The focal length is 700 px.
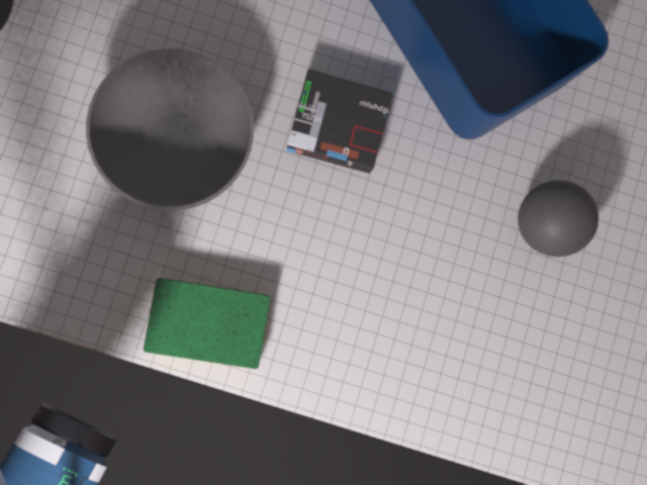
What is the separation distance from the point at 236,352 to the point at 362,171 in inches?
8.25

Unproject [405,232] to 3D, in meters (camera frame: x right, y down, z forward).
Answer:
(0.080, -0.009, 0.674)

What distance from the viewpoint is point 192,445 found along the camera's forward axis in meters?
1.380

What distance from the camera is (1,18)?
2.107ft

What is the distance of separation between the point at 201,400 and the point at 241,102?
0.900m

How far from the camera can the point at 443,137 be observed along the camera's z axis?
68.7 centimetres

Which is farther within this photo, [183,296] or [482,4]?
[482,4]

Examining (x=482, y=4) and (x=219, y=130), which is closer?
(x=219, y=130)

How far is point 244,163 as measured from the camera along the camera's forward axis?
605 millimetres

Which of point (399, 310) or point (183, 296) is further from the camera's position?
point (399, 310)

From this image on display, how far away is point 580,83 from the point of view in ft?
2.320

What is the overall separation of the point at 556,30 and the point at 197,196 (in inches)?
15.37

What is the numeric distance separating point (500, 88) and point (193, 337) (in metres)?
0.385

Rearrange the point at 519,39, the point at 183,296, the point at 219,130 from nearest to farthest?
1. the point at 183,296
2. the point at 219,130
3. the point at 519,39

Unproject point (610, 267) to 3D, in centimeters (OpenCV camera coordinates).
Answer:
(28.4, 2.5, 69.0)

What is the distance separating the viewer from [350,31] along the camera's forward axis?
2.261 feet

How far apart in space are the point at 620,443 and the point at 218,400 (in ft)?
2.899

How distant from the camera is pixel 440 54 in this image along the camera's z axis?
617 mm

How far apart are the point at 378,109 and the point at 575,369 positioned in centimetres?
31.5

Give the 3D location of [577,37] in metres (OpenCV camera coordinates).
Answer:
(0.244, -0.197, 0.669)

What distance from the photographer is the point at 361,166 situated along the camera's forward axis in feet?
2.145

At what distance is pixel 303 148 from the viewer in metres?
0.644

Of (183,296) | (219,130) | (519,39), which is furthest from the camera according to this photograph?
(519,39)
